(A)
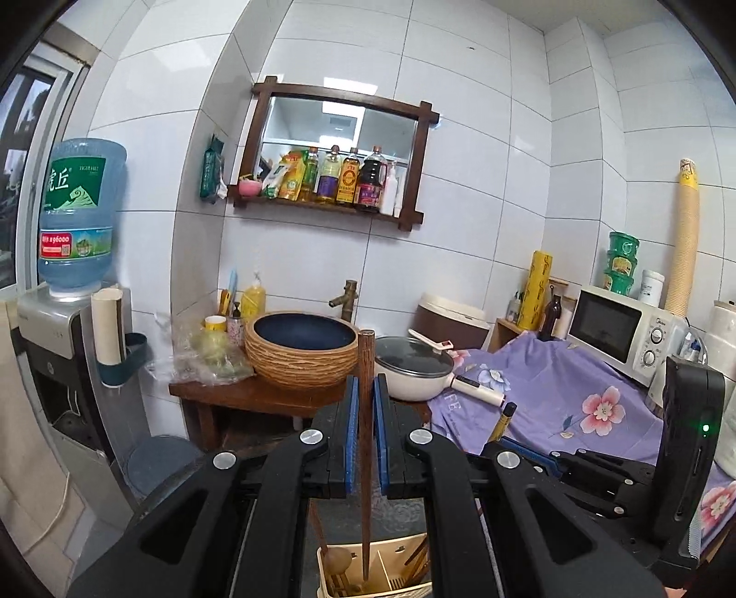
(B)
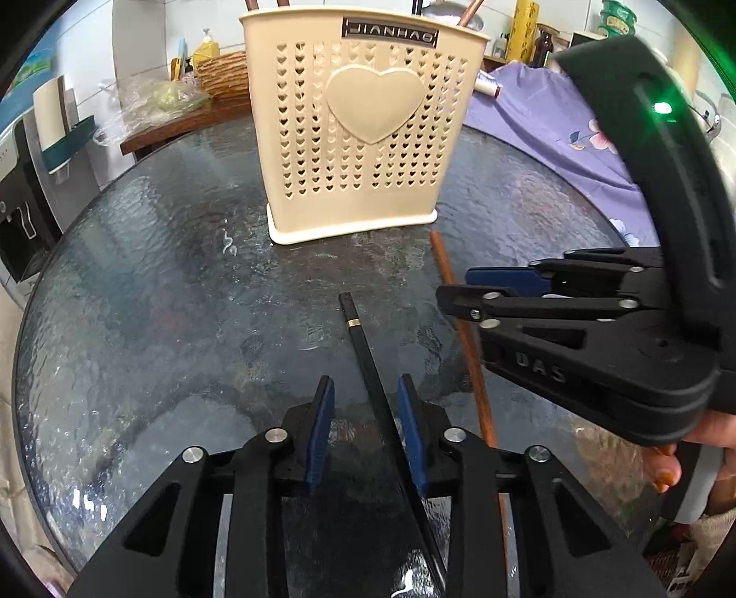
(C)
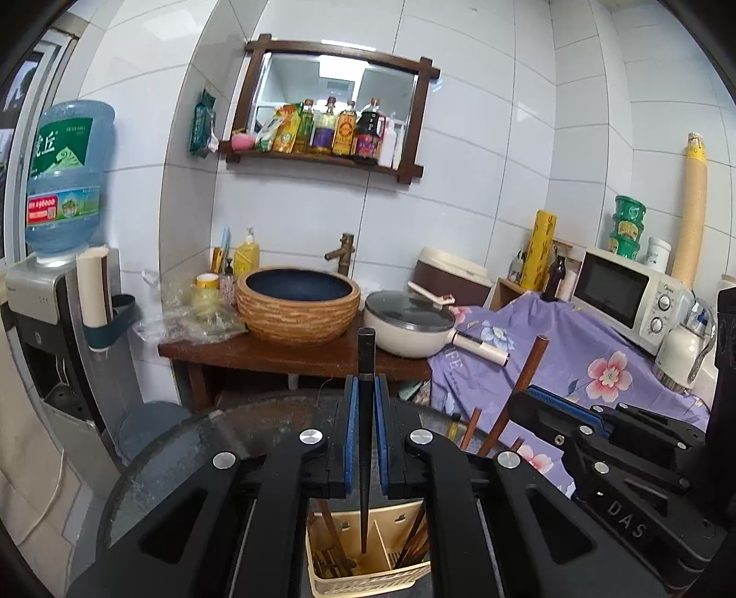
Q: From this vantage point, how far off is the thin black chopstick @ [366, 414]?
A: About 123 millimetres
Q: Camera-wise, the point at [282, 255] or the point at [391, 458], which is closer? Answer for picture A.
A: The point at [391, 458]
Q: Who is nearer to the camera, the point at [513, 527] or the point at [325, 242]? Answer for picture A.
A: The point at [513, 527]
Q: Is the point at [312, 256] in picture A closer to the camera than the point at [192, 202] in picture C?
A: Nope
